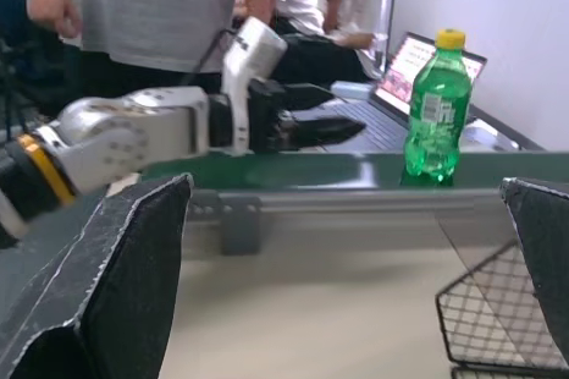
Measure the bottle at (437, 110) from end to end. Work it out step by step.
Actual size ≈ 16.1 cm
Edge pixels: (425, 176), (453, 31)
Size in pixels = √((453 - 425)² + (176 - 31)²) = 148 px
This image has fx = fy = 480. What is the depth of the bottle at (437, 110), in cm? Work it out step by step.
Distance = focal length · actual size / size in pixels = 480 · 16.1 / 148 = 52.2 cm
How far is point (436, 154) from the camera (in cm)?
52.7
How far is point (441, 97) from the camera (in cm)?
49.4
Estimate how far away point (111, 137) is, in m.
0.35
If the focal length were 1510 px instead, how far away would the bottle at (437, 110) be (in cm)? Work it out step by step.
Distance = focal length · actual size / size in pixels = 1510 · 16.1 / 148 = 164.3 cm
